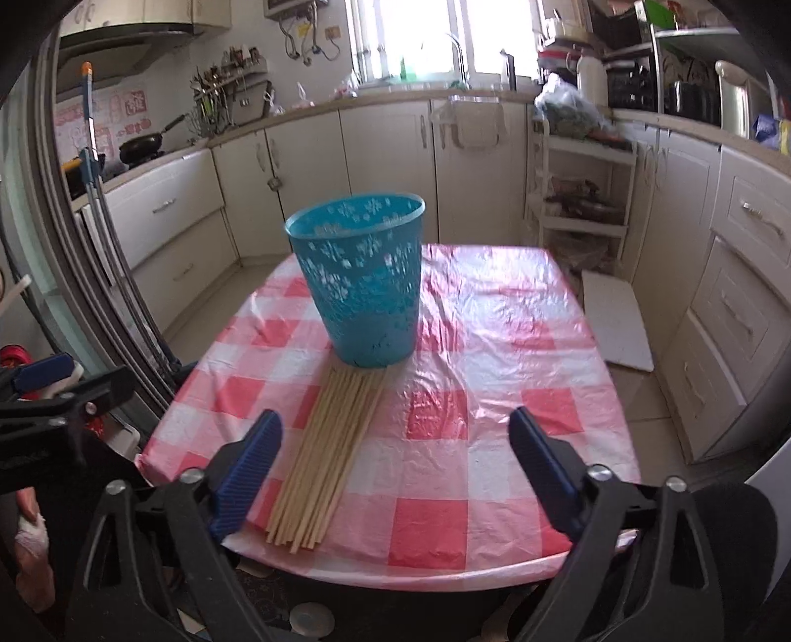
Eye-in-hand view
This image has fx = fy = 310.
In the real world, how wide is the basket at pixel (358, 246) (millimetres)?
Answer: 112 mm
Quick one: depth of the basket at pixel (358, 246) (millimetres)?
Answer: 244 mm
